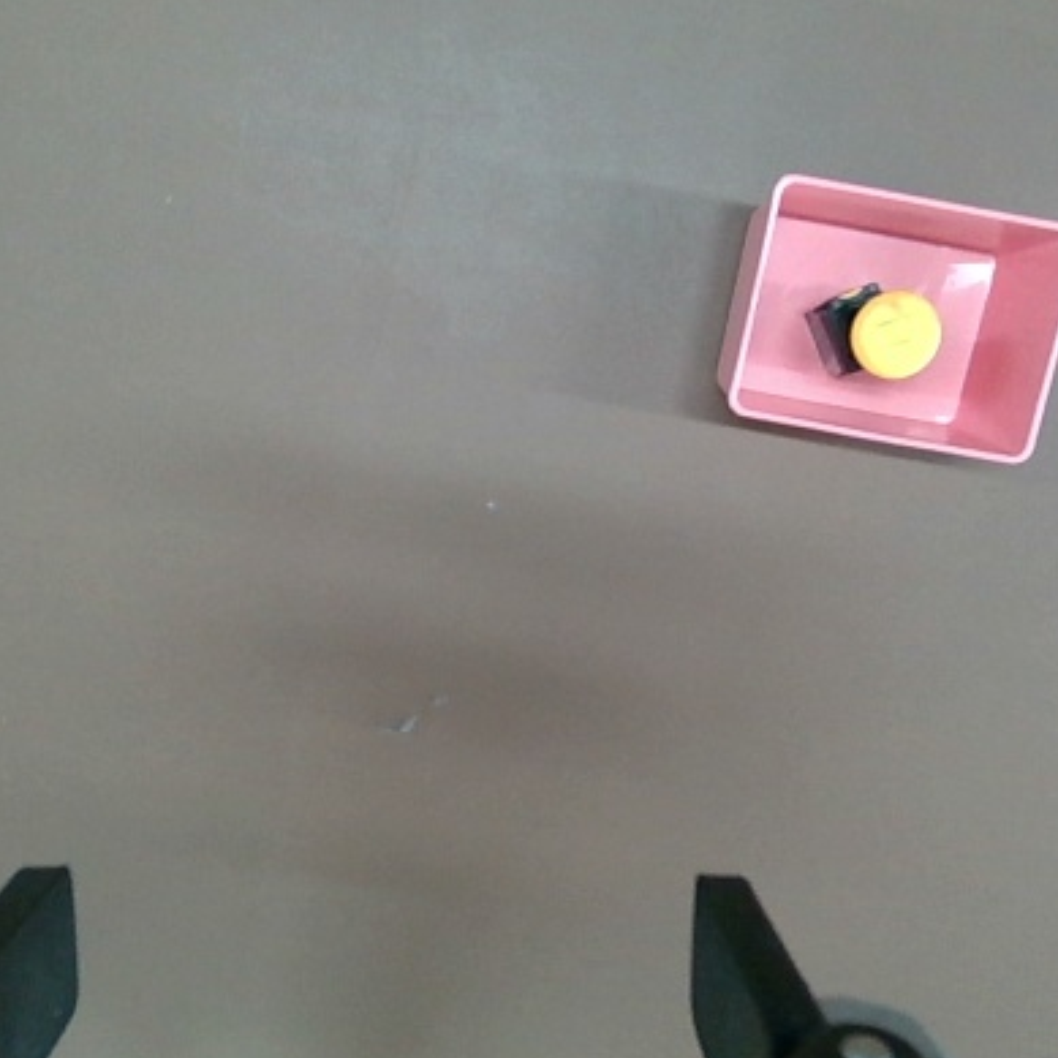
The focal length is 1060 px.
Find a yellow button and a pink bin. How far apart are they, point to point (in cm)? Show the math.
Yellow button: at (896, 330), depth ~ 46.6 cm
Pink bin: at (996, 276), depth ~ 53.3 cm
Gap across the image ~ 8.9 cm
Depth gap = 53.3 - 46.6 = 6.7 cm
Distance = sqrt(gap across the image**2 + depth gap**2) = sqrt(8.9**2 + 6.7**2) = 11.1 cm
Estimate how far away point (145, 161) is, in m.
0.54
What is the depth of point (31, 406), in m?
0.56
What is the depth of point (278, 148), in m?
0.53
